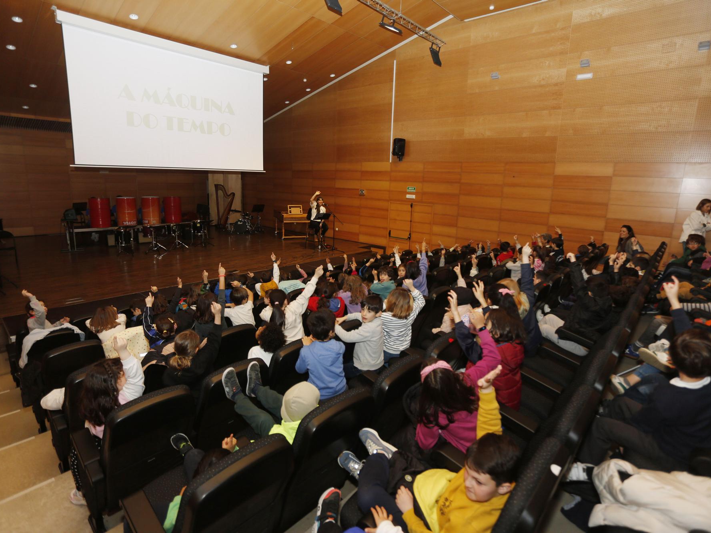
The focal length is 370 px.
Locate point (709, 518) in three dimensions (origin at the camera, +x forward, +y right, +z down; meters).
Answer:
(1.23, 1.16, 0.83)

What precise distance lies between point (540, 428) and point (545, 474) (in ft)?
3.33

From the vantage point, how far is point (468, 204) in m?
9.77

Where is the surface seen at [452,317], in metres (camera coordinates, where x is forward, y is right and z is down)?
(3.60, 0.94, 0.50)

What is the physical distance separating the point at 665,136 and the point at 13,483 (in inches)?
401

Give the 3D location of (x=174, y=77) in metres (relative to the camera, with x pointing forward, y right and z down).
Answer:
(6.66, -3.33, -3.47)

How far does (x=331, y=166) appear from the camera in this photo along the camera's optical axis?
41.1ft

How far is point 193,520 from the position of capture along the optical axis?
1204 millimetres

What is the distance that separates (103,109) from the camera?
589cm

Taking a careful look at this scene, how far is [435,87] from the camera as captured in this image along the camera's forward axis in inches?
389

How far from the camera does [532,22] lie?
8269 mm

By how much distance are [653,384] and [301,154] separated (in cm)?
1269

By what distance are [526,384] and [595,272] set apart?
20.3 feet

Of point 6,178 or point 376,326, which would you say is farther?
point 6,178

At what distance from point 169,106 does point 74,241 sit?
203 inches

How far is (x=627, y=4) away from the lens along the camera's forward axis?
7.23 metres

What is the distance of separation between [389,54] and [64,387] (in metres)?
11.1

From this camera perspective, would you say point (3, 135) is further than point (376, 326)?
Yes

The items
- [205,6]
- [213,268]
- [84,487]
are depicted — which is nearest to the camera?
[84,487]

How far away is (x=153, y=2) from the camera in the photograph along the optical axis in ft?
19.3

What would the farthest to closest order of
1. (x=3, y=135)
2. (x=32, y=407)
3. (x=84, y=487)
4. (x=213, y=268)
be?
(x=3, y=135), (x=213, y=268), (x=32, y=407), (x=84, y=487)

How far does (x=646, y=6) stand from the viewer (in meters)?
7.06

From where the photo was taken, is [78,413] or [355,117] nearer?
[78,413]
